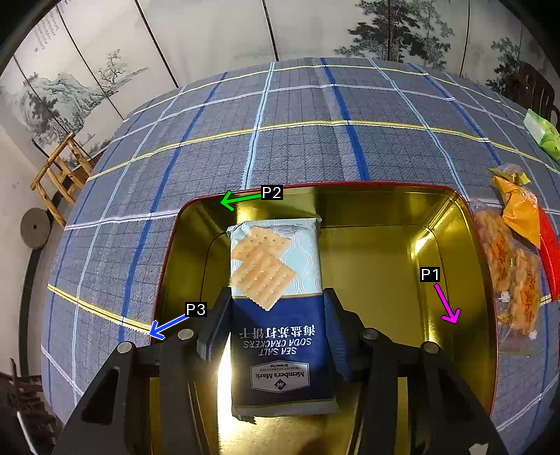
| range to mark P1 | 10 centimeters |
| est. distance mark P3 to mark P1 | 18 centimeters |
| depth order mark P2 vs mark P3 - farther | Mark P2 |
